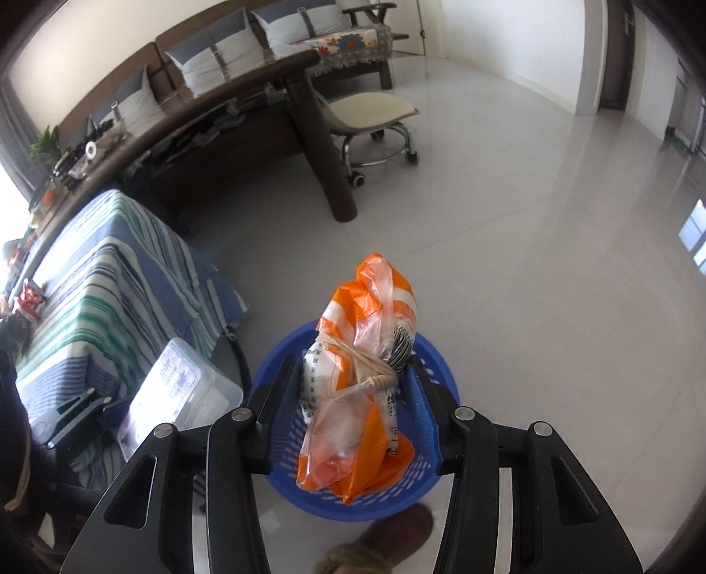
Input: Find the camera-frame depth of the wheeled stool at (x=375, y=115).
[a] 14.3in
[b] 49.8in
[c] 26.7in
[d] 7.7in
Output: c
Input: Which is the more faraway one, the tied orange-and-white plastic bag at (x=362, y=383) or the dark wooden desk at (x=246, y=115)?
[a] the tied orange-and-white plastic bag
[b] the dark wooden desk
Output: b
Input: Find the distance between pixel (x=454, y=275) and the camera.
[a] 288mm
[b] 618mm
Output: b
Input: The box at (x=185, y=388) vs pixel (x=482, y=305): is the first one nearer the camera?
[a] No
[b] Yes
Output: b
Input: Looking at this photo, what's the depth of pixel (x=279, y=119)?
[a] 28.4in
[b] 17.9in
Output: a
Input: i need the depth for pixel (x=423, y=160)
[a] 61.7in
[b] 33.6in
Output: b
